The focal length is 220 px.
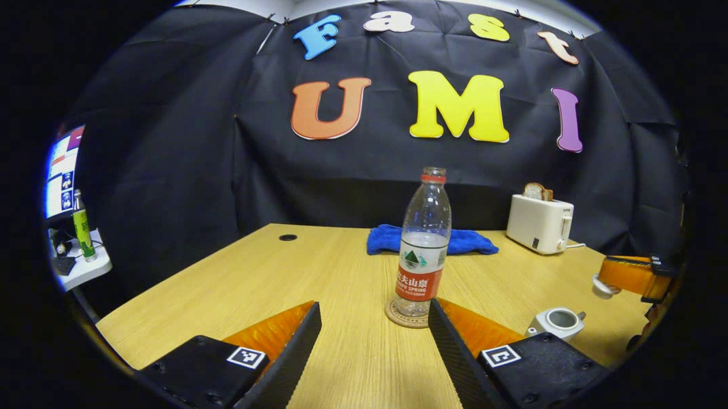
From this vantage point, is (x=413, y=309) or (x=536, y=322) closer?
(x=536, y=322)

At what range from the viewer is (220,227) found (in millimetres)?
694

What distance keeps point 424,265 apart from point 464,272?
0.200 m

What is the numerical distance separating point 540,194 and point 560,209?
0.102 m

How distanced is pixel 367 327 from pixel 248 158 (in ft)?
2.578

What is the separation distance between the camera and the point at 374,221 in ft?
2.343

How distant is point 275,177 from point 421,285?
0.675 meters

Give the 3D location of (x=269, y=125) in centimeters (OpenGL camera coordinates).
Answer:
(-36.3, 34.3, -72.6)

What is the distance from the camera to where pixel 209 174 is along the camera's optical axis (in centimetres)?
64.0

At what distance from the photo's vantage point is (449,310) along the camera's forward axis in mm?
114

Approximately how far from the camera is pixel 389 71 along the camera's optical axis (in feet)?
2.121

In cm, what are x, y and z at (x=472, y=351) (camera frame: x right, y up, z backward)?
(4.9, -7.6, -6.8)

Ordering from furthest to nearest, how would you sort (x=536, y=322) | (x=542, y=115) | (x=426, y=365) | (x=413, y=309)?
(x=542, y=115) → (x=413, y=309) → (x=426, y=365) → (x=536, y=322)

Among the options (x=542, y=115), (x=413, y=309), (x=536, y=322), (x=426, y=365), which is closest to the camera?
(x=536, y=322)

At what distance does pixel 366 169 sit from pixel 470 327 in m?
0.637

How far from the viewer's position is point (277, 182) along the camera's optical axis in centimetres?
74.3

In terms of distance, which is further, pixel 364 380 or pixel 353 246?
pixel 353 246

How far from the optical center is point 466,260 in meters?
0.429

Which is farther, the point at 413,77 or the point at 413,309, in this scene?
the point at 413,77

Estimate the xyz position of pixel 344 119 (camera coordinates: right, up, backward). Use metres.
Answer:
(-0.068, 0.330, -0.691)

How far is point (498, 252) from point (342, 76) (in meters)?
0.826

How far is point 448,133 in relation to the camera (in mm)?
635

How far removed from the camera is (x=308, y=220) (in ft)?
2.459
